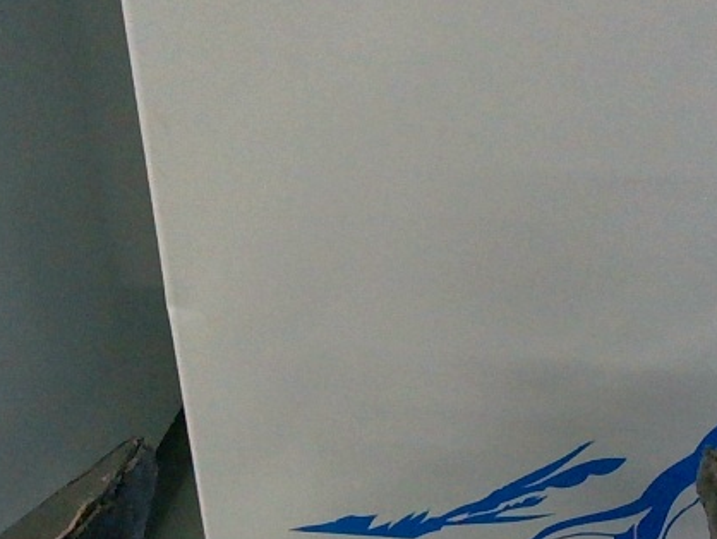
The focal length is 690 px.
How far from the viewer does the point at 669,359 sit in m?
0.200

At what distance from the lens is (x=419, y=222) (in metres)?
0.190

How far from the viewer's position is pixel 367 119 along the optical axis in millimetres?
180

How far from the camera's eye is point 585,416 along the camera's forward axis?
0.212 m

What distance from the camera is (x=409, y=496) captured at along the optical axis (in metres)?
0.235

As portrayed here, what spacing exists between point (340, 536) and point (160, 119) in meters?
0.159

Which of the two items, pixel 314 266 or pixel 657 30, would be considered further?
pixel 314 266

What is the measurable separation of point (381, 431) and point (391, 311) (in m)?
0.046

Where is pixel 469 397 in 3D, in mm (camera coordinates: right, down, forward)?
(35, 40, 214)

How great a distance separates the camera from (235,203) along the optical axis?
0.195 meters

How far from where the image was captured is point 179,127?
18.7 centimetres

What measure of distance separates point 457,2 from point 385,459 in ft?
0.468

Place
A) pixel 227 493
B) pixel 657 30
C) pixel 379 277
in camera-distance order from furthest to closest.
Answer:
pixel 227 493 → pixel 379 277 → pixel 657 30

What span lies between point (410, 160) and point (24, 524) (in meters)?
0.133

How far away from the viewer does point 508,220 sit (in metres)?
0.187

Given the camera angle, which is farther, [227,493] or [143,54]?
[227,493]

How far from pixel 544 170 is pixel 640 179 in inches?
0.98

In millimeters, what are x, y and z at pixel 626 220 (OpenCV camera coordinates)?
(72, -13, 183)

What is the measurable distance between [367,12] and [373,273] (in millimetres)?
70

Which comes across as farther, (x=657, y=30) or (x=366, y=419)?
(x=366, y=419)

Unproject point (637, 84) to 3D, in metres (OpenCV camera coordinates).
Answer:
(0.068, -0.045, 0.169)

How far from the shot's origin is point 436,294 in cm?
19.9

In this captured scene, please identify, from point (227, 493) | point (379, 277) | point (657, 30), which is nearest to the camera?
point (657, 30)
